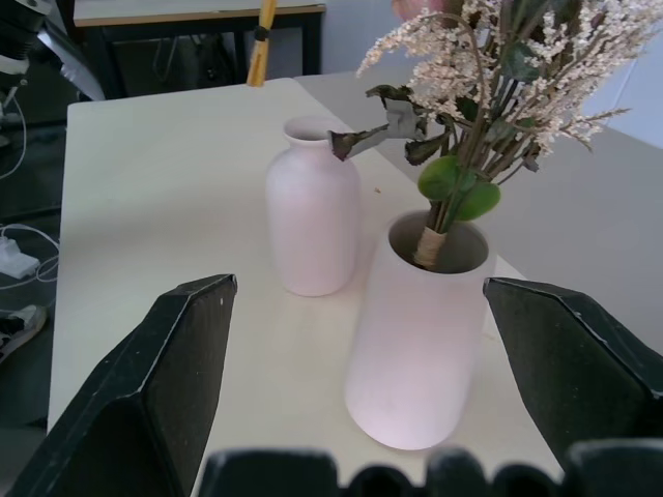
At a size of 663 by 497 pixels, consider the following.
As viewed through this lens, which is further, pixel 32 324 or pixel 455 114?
pixel 32 324

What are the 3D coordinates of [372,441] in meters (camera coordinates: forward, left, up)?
(0.257, -0.029, -0.122)

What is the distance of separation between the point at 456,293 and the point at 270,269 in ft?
0.734

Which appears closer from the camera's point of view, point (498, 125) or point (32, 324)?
point (498, 125)

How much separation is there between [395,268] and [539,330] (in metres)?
0.110

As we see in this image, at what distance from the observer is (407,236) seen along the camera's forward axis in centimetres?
21.9

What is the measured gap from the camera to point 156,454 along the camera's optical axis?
6.2 cm

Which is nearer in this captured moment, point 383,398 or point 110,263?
point 383,398

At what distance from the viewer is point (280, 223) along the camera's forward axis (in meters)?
0.314

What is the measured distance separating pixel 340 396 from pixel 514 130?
0.201 metres

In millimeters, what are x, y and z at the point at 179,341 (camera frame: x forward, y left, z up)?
(68, 24, -15)

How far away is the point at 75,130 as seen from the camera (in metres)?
0.606

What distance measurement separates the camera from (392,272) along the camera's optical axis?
193 mm

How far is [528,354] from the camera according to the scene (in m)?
0.085

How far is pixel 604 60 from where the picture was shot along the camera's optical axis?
0.452 ft

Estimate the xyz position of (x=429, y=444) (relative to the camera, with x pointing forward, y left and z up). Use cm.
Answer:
(25.3, -6.4, -12.2)

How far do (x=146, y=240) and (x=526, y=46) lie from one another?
1.212 ft

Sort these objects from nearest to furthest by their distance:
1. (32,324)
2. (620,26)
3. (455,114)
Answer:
(620,26)
(455,114)
(32,324)

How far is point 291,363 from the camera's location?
0.302 meters

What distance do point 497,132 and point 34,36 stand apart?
1.179ft

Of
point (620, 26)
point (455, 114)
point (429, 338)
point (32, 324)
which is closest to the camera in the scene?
point (620, 26)

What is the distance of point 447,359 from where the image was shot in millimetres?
210

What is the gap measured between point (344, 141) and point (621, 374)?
0.147 meters
